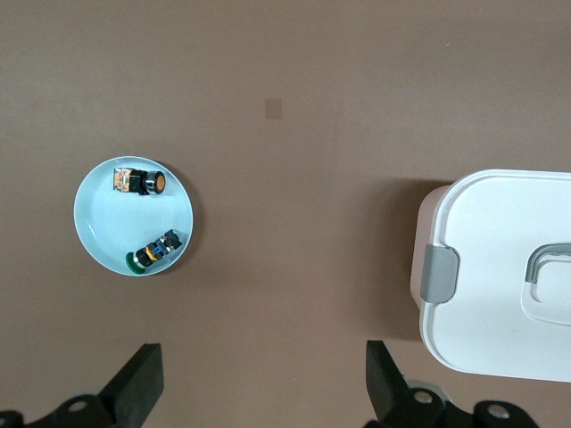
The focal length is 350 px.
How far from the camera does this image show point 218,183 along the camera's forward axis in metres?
0.53

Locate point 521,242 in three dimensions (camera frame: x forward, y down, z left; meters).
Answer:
(0.370, 0.026, -0.252)

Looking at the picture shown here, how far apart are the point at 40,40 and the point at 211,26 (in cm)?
25.6

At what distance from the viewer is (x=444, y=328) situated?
38.6 centimetres

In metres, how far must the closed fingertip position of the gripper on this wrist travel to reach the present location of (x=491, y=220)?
0.31

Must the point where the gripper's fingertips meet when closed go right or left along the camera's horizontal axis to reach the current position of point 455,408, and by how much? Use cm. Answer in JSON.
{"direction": "right", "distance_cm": 6.2}

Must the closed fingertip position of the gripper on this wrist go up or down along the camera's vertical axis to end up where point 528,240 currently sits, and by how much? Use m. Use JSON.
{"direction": "up", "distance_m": 0.038}

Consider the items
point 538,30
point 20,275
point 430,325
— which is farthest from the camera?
point 20,275

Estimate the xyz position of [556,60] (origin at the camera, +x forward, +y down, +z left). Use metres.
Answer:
(0.488, -0.224, -0.381)

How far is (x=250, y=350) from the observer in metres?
0.57

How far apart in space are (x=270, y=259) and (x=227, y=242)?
72mm

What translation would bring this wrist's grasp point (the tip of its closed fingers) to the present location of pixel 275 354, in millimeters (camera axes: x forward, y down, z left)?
(401, 162, 11)

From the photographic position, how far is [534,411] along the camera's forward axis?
1.844 feet

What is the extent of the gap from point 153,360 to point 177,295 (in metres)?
0.44

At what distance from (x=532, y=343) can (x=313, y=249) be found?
296 mm

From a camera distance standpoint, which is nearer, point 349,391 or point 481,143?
point 481,143

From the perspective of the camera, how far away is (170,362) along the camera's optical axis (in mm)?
574

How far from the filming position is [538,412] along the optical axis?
56.2cm

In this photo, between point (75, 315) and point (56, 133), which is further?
point (75, 315)

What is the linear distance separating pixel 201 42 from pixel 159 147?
0.17 m

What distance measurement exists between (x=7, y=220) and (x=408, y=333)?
0.67 m

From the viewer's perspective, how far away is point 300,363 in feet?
1.86

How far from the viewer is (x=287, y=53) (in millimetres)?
500

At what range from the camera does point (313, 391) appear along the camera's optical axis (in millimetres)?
572

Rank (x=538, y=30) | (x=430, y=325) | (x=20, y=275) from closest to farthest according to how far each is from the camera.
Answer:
1. (x=430, y=325)
2. (x=538, y=30)
3. (x=20, y=275)

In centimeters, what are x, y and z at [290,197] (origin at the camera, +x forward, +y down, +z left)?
(52.9, -3.1, -0.3)

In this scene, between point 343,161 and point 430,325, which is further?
point 343,161
